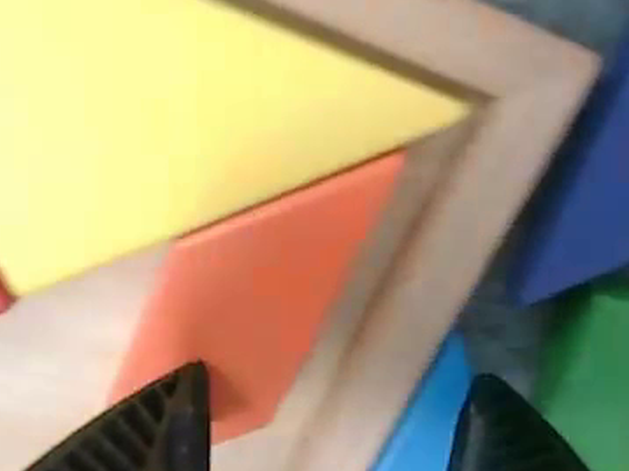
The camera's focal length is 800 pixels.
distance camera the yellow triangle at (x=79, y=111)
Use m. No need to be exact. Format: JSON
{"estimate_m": 0.11}
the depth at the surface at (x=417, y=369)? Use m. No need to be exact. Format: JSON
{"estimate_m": 0.13}
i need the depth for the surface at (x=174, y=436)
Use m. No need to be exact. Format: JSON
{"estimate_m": 0.11}
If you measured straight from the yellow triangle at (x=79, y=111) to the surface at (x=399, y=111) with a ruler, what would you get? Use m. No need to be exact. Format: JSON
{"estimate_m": 0.04}
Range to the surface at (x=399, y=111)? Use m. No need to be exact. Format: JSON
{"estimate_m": 0.11}
